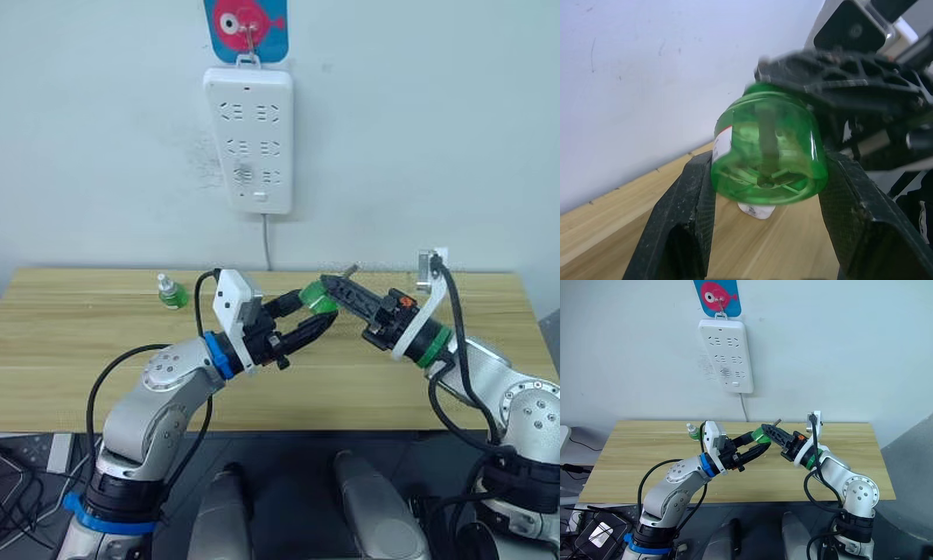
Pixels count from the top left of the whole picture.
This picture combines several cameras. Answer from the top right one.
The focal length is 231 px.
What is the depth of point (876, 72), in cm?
9.7
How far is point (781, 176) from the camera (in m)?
0.077
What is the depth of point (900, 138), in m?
0.106
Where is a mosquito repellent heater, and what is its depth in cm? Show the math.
Pixel: (756, 210)
Opposite edges: (741, 210), (771, 213)
Apparent size = √((771 - 741)² + (213 - 210)²) = 30 px
Actual size ≈ 4.5 cm
Depth = focal length · actual size / apparent size = 231 · 4.5 / 30 = 34.6 cm
